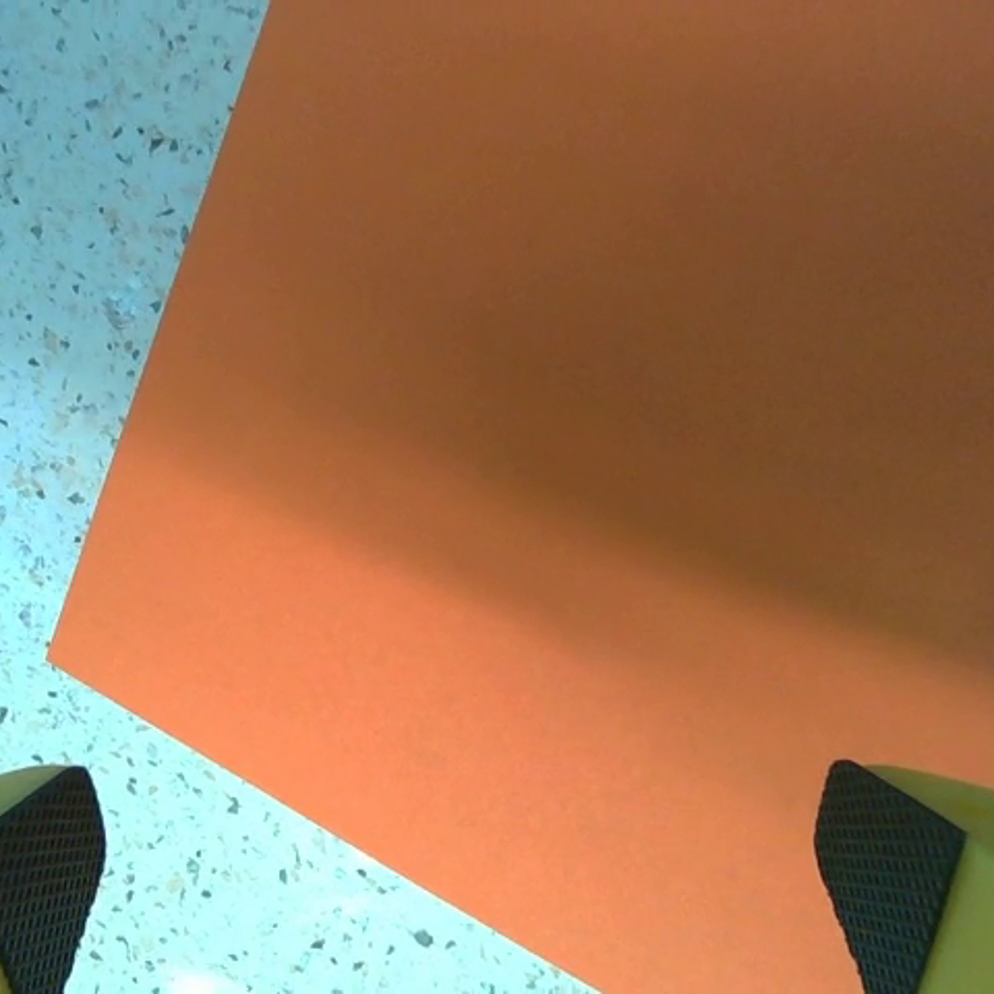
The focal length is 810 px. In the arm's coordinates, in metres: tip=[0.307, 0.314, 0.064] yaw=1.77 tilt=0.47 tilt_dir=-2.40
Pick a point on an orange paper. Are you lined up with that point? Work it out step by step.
Orange paper: at (614, 456)
Going straight down, the gripper lands at: (536, 680)
Error right in the picture ≈ 0.013 m
Error up in the picture ≈ 0.039 m
Picture right, in the arm's axes = (cos(yaw), sin(yaw)) = (cos(1.77), sin(1.77)) = (-0.198, 0.980)
Picture up, in the arm's axes = (-sin(yaw), cos(yaw)) = (-0.980, -0.198)
Move = error right * picture right + error up * picture up = 0.013 * (-0.198, 0.980) + 0.039 * (-0.980, -0.198) = (-0.041, 0.005) m
Target = tip + move = (0.307, 0.314) + (-0.041, 0.005) = (0.266, 0.319) m
Distance to move = sqrt((-0.041)^2 + 0.005^2) = 0.041 m
Lined up (within 0.02 m)? 0.041 >= 0.02, so no
